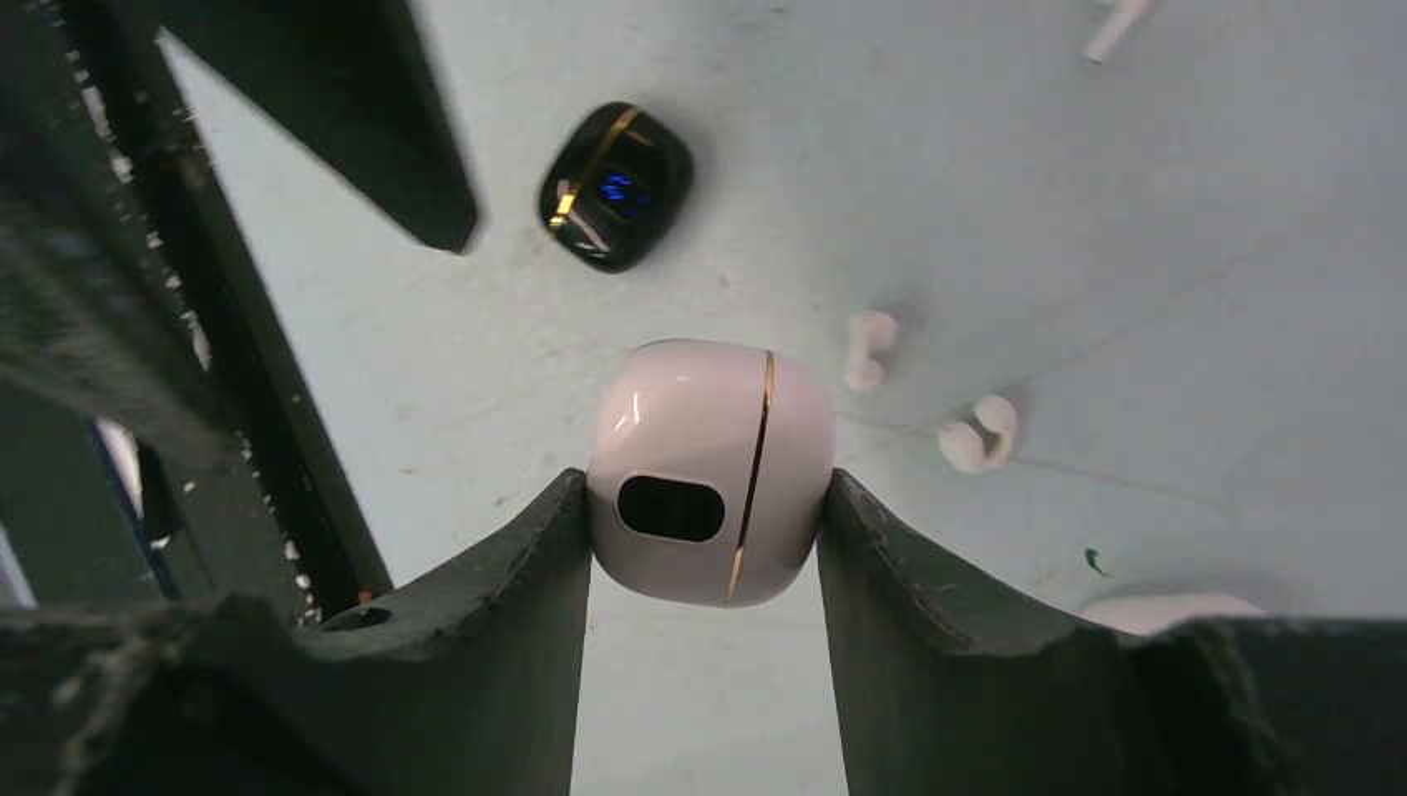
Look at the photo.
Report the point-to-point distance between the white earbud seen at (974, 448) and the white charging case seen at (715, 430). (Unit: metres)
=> 0.146 meters.
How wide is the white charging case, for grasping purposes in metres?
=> 0.041 meters.
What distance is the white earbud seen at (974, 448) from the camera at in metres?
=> 0.237 meters.
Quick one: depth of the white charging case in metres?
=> 0.120 meters.
